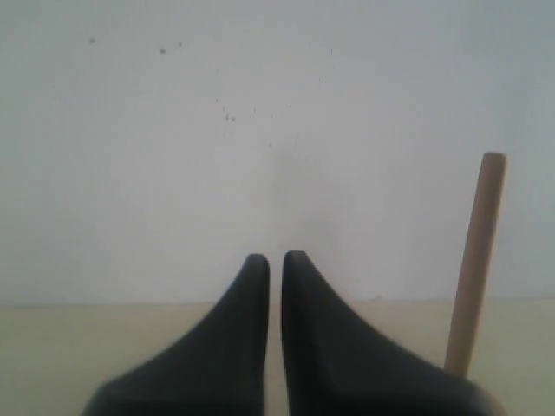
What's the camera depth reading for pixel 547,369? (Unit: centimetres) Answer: 61.6 centimeters
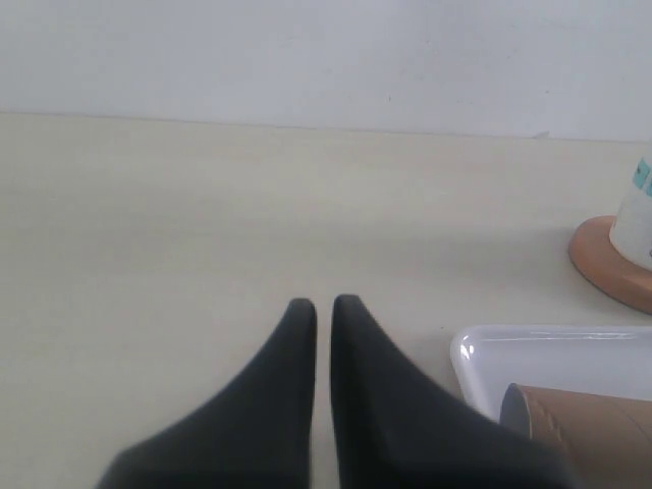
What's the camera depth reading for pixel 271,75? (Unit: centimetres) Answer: 64.3 centimeters
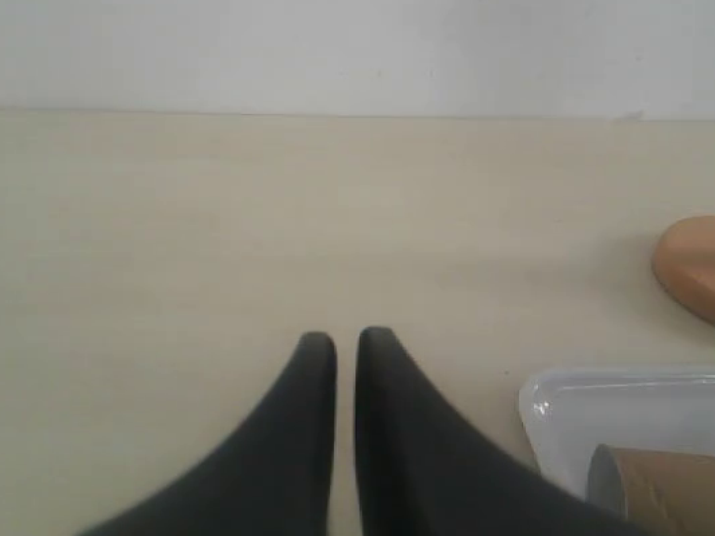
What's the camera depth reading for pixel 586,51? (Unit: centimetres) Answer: 65.4 centimeters
